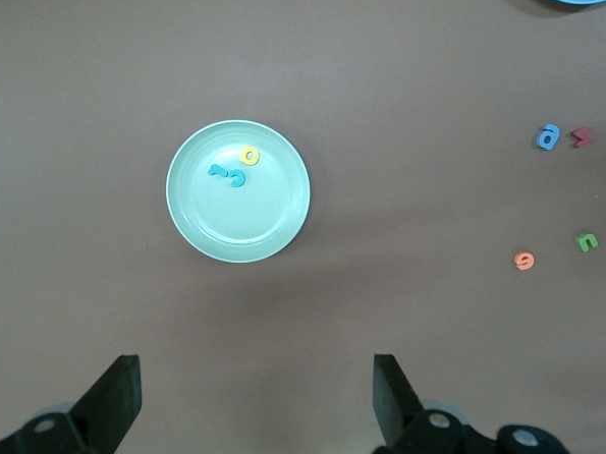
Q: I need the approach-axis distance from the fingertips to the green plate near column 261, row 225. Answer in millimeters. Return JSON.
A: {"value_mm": 405}
